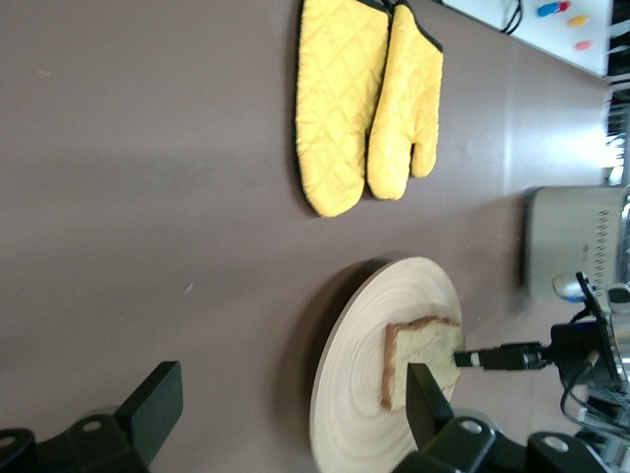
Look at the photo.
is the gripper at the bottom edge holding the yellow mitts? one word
no

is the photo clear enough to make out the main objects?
yes, it's a bit soft and grainy but the main objects are easy to make out.

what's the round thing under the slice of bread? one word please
plate

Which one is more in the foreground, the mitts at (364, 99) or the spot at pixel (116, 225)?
The spot at pixel (116, 225)

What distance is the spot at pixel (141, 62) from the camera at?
11.0 inches

